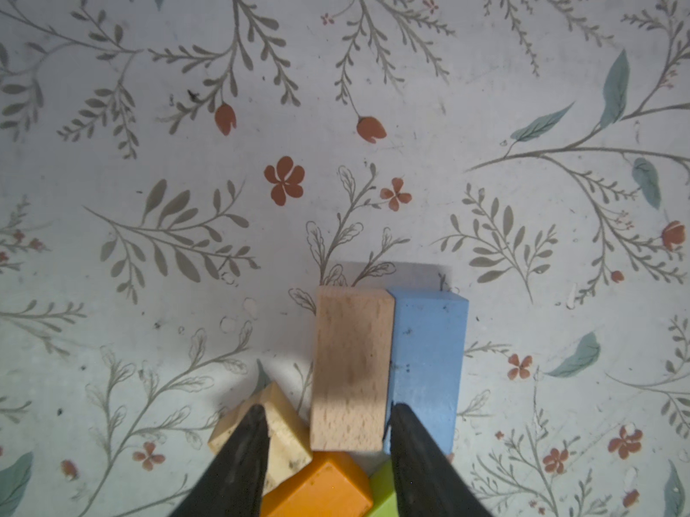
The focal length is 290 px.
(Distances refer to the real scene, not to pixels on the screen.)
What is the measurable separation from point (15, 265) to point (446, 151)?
0.176 m

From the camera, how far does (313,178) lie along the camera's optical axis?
0.382ft

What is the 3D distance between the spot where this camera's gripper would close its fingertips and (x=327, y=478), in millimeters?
41

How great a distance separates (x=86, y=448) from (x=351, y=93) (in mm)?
177

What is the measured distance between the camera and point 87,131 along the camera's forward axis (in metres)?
0.105

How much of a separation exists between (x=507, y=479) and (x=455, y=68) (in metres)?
0.175

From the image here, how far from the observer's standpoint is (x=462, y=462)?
0.139 meters

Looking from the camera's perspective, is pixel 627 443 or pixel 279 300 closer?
pixel 279 300

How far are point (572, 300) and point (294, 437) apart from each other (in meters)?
0.133

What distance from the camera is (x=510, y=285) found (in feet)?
0.430

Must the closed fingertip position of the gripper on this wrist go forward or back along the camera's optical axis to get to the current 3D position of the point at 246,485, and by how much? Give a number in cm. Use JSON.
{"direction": "back", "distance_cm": 2.4}

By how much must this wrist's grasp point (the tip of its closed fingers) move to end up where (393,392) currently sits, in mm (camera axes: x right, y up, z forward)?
(24, 0, 21)

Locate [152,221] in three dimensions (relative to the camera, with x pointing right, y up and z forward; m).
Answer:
(-0.076, 0.014, 0.111)

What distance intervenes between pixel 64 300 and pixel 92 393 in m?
0.038

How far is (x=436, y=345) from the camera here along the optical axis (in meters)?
0.115

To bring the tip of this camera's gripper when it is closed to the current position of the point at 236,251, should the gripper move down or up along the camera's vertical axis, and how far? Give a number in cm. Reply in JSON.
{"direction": "up", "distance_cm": 5.3}

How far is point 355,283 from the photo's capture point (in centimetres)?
12.4

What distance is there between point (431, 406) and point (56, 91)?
18.3 centimetres

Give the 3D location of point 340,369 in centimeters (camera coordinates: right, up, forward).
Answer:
(-0.2, -4.0, 11.2)

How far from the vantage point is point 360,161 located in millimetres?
118

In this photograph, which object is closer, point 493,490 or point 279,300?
point 279,300

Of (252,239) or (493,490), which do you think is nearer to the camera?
(252,239)

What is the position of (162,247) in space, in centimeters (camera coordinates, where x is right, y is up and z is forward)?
(-7.3, 0.4, 11.3)

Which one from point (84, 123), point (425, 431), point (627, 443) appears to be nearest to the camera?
point (425, 431)

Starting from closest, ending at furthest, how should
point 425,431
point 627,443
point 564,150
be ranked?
point 425,431 < point 564,150 < point 627,443

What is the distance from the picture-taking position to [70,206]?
0.108 m

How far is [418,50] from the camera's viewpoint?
0.115m
